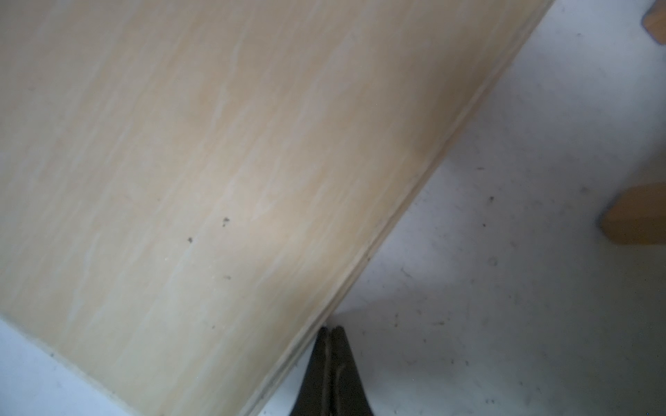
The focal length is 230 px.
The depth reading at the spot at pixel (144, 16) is 3 in.
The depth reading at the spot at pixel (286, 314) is 4 in.
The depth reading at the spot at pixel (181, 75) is 3 in.
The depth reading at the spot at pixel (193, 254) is 4 in.
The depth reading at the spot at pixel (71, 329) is 4 in.
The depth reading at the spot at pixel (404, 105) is 4 in.
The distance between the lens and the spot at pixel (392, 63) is 4 in.
